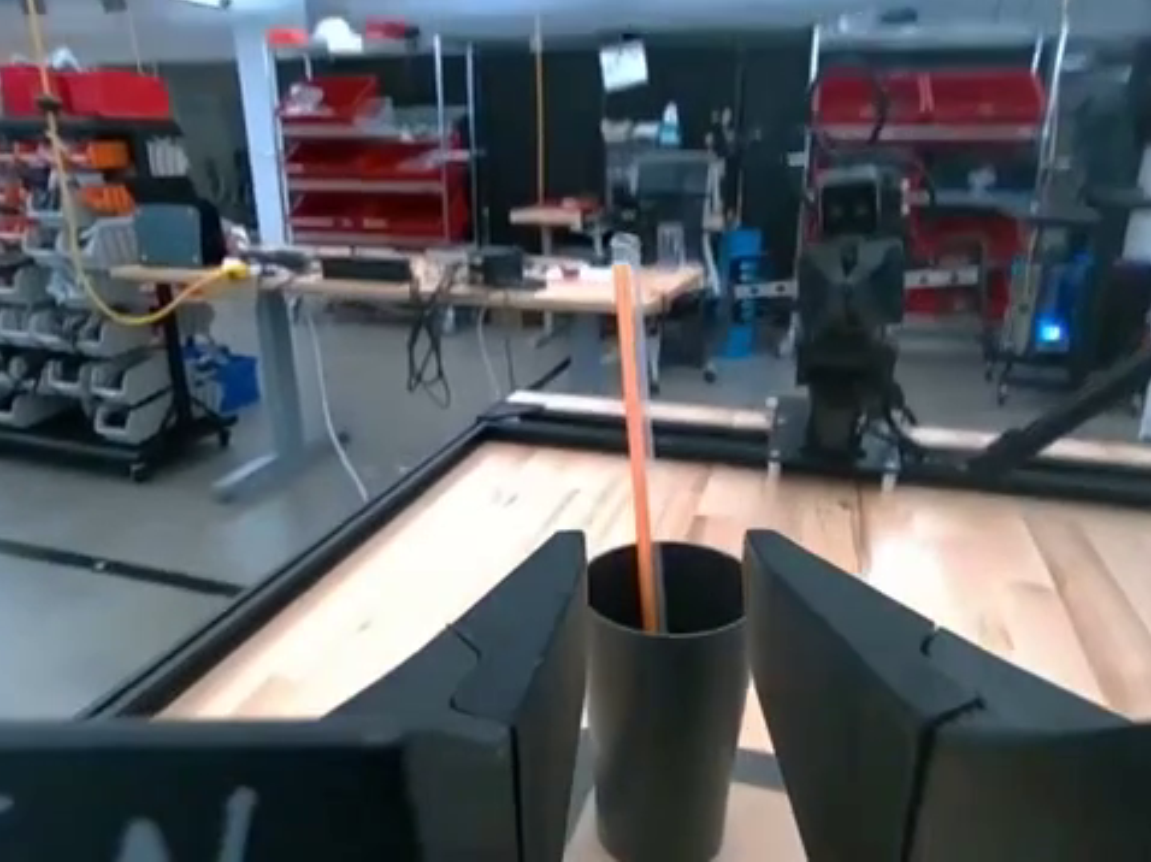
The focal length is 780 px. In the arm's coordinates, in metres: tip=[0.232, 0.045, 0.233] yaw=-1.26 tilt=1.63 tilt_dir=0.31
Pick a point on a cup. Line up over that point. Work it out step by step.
Cup: at (663, 694)
Where the gripper would land: below the picture
Gap right in the picture ≈ 0.017 m
Gap up in the picture ≈ 0.158 m
Picture right, in the arm's axes = (cos(yaw), sin(yaw)) = (cos(-1.26), sin(-1.26)) = (0.306, -0.952)
Picture up, in the arm's axes = (-sin(yaw), cos(yaw)) = (0.952, 0.306)
Move = gap right × picture right + gap up × picture up = 0.017 × (0.306, -0.952) + 0.158 × (0.952, 0.306) = (0.156, 0.032) m
Goal = tip + move = (0.232, 0.045) + (0.156, 0.032) = (0.388, 0.077) m
Length of the move = √(0.156² + 0.032²) = 0.159 m
Lined up before moving (within 0.02 m)? 0.159 ≥ 0.02, so no
